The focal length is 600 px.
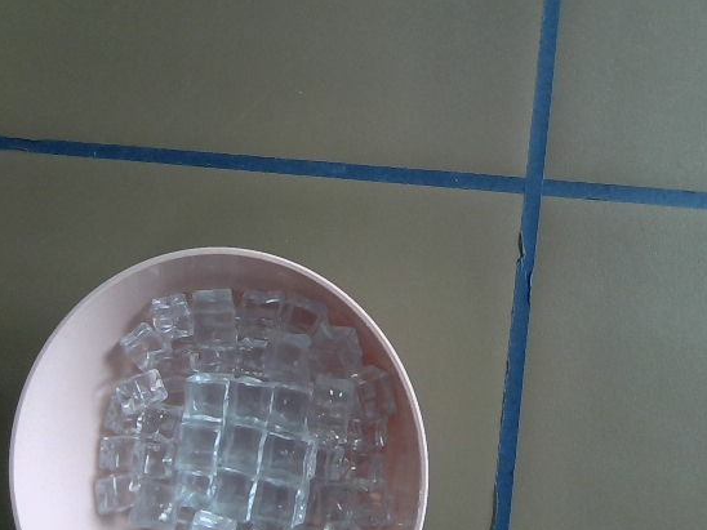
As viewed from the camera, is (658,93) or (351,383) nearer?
(351,383)

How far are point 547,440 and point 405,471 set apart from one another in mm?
102

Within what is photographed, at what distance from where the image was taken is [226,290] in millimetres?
339

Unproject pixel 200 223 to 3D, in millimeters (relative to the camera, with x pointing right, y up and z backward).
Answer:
(-100, 27, -395)

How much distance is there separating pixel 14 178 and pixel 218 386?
22.5cm

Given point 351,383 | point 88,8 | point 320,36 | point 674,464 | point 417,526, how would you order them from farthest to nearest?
point 88,8
point 320,36
point 674,464
point 351,383
point 417,526

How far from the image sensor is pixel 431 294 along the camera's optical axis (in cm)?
36.6

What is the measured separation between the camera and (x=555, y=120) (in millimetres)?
364

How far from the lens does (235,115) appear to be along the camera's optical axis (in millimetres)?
397

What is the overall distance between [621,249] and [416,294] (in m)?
0.125

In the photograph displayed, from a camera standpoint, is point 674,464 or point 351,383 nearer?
point 351,383

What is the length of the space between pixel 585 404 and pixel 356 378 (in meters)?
0.139

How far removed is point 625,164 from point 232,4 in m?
0.275

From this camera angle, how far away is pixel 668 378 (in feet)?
1.120

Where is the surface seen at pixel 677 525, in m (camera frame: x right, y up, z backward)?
(0.185, -0.148, -0.334)

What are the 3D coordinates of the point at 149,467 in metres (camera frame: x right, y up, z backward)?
(-0.113, -0.112, -0.333)

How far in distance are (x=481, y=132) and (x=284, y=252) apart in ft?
0.478

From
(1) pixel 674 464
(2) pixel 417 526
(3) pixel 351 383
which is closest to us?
(2) pixel 417 526

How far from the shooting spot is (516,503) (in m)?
0.348

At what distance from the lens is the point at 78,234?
0.408m

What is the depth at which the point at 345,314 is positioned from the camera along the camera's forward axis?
309 millimetres

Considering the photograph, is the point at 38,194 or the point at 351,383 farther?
the point at 38,194

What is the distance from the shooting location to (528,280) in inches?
14.11
